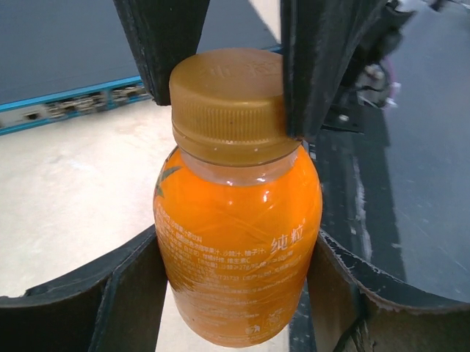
Looking from the small squat orange bottle in the image, is the orange-brown cap near [228, 114] up or down?
=> up
Is the orange-brown cap near [228, 114] skinnier than 70 mm? (Y/N)
=> Y
